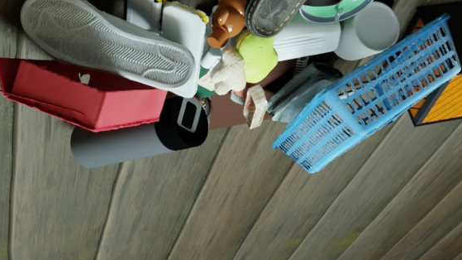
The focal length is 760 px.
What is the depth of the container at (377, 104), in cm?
126.0
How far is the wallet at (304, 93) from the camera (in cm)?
133.1
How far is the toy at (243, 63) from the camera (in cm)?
106.3
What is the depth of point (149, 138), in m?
1.180
